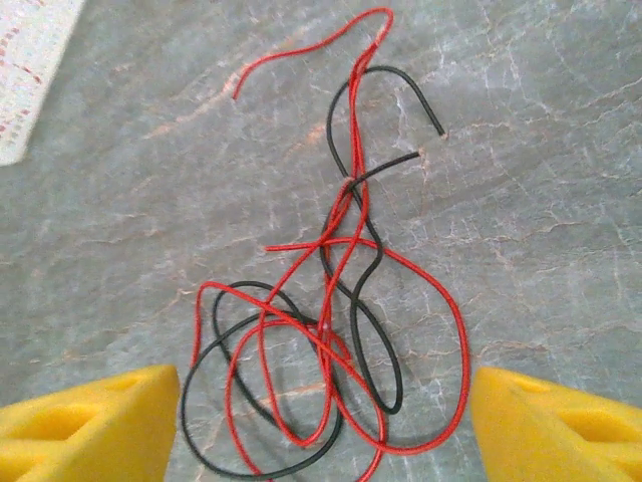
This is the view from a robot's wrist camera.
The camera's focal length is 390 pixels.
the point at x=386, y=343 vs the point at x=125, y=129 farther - the point at x=125, y=129
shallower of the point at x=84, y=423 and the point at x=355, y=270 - the point at x=84, y=423
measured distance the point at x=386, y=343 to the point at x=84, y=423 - 16.0cm
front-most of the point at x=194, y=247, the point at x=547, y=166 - the point at x=547, y=166
